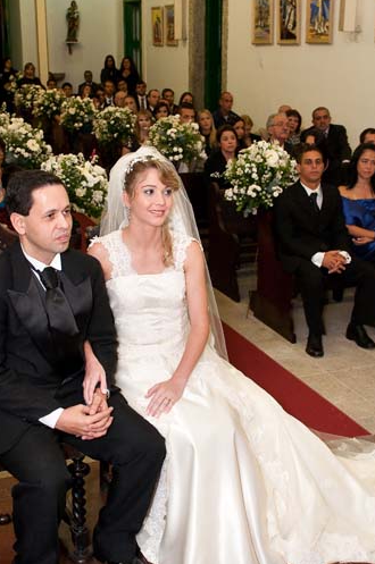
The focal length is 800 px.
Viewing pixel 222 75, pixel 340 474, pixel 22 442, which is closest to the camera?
pixel 22 442

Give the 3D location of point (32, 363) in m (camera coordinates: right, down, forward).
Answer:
(-0.59, 0.31, 3.04)

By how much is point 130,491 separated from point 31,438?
0.44m

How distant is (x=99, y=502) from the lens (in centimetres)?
374

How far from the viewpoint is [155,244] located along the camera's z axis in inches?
141

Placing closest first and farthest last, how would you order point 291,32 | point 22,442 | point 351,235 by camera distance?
point 22,442
point 351,235
point 291,32

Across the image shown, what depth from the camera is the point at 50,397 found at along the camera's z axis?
119 inches

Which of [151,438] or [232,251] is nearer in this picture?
[151,438]

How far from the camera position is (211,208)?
24.1 feet

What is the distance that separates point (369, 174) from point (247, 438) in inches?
148

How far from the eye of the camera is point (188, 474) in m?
3.05

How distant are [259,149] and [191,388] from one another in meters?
3.49

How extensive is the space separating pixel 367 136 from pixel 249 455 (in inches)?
220

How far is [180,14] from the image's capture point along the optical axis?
49.4 ft

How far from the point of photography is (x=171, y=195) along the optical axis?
3.51 meters

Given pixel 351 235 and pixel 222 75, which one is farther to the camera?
pixel 222 75

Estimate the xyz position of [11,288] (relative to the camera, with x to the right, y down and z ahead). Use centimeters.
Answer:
(-65, 3, 295)

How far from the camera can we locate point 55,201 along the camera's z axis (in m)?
2.92

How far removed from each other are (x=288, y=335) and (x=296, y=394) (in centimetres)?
100

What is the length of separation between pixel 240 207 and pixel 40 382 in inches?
142

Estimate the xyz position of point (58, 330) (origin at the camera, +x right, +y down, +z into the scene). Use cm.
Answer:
(-48, 18, 298)

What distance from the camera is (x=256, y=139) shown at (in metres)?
10.6
